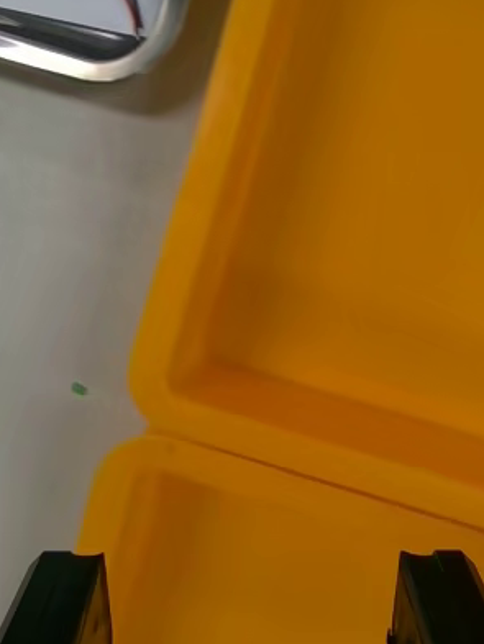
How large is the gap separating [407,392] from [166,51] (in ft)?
0.661

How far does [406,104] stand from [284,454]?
0.568ft

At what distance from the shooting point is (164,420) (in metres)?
0.268

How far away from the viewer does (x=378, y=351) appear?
0.320 meters

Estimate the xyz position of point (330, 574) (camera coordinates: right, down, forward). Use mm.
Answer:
(45, 127, 339)

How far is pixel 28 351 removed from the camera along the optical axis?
1.108ft

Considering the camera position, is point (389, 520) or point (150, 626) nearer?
point (389, 520)

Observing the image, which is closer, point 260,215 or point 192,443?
point 192,443

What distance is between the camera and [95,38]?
30.8cm

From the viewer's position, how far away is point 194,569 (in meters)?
0.346

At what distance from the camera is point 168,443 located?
0.885 ft

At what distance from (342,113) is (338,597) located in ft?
0.794

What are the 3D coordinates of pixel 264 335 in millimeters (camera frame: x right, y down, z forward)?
(11, 6, 324)

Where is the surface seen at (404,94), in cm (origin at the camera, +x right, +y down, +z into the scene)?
(7.8, -11.0, 30.1)

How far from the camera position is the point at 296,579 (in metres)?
0.342

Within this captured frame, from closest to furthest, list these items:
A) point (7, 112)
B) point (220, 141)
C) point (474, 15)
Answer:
point (220, 141) → point (474, 15) → point (7, 112)

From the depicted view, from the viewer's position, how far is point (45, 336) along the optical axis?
0.336 meters

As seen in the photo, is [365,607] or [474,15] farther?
[365,607]

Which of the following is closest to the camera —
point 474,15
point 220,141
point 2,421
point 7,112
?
point 220,141

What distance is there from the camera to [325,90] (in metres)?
0.304

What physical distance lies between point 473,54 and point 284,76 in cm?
9.1

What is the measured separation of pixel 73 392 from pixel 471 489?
0.196 metres

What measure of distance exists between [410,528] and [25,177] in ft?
0.801
